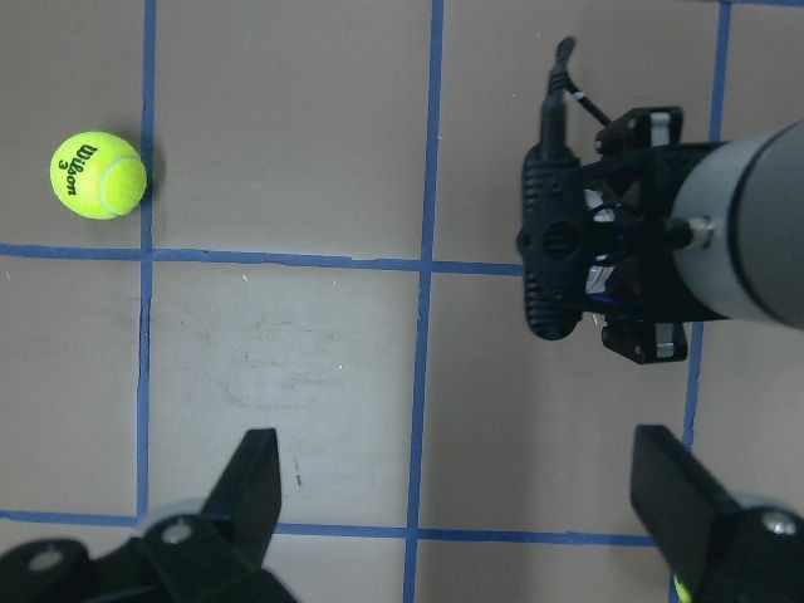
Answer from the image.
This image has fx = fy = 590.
Do you need to move left to be aligned with the tennis ball located at (98,179)? Answer yes or no. Yes
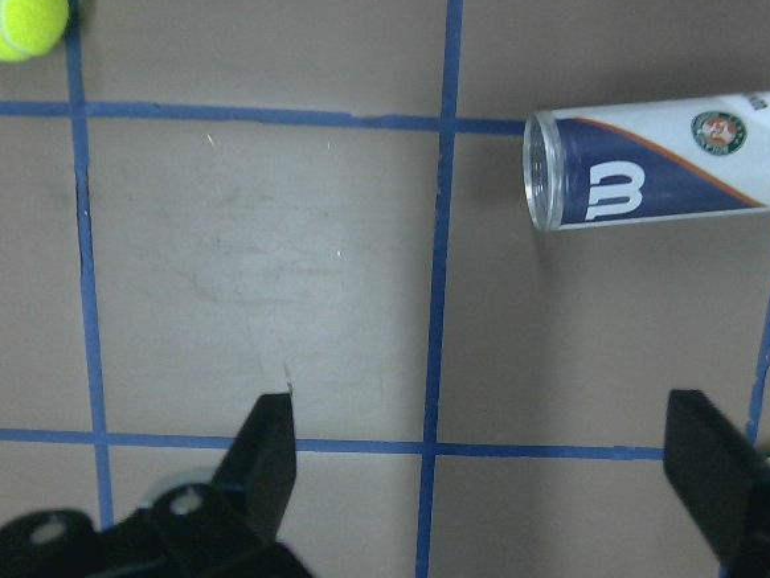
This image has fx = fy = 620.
Do you need to move left to be aligned with the tennis ball located at (33,1)? Answer yes or no. Yes
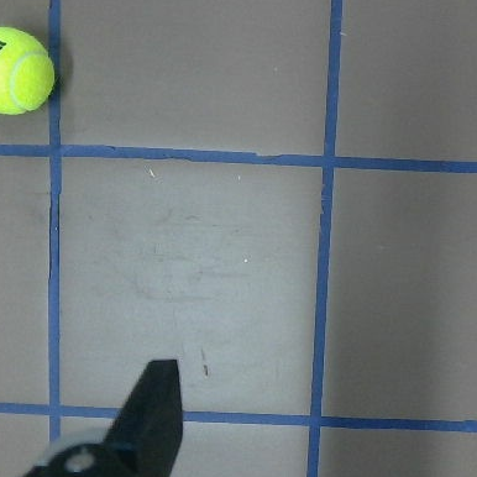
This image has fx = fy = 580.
Do you need to move left to be aligned with the tennis ball located at (6,66)? Answer yes or no. Yes
